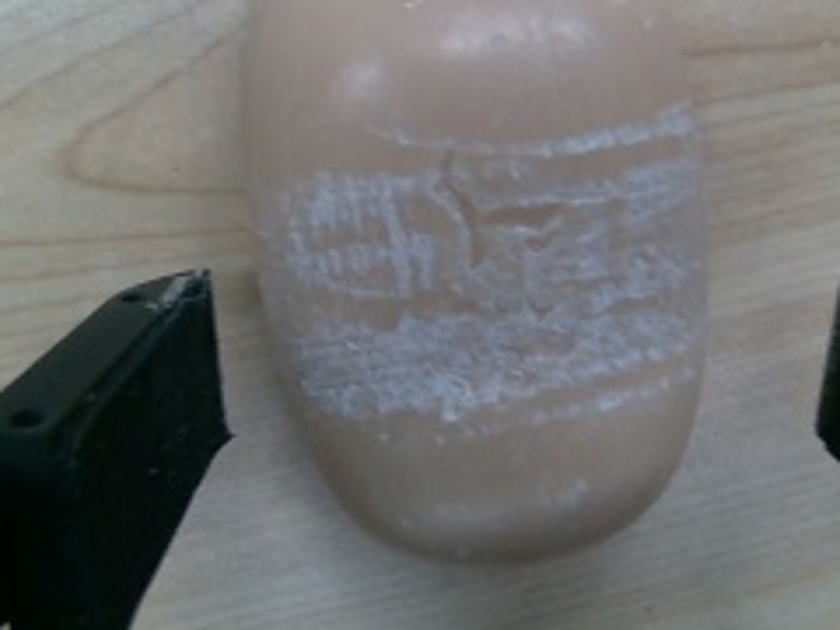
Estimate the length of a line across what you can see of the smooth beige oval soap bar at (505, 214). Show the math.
True span ≈ 4.7 cm
Opposite edges: (259, 243), (697, 193)
Span in the image = √((697 - 259)² + (243 - 193)²) = 441 px
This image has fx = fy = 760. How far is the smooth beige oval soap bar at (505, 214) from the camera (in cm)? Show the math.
Depth = focal length × true span / span in the image = 760 × 4.7 / 441 = 8.1 cm
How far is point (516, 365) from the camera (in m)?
0.082
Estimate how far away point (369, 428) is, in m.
0.090
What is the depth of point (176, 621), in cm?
12.7
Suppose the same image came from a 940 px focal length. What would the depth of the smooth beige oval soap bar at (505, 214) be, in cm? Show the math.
Depth = focal length × true span / span in the image = 940 × 4.7 / 441 = 10.0 cm
